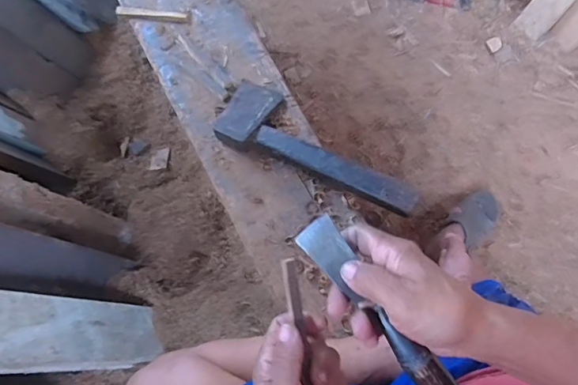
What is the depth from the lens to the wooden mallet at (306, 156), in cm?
69.6
